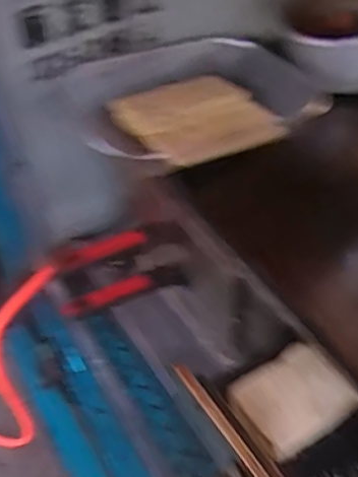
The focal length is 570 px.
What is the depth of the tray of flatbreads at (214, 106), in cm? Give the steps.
Endpoints: (80, 128), (306, 77)
Physical size ≈ 36.3 cm
Size in pixels = √((306 − 80)² + (128 − 77)²) = 232 px
Distance from the camera = focal length × physical size ÷ size in pixels = 570 × 36.3 ÷ 232 = 89.2 cm
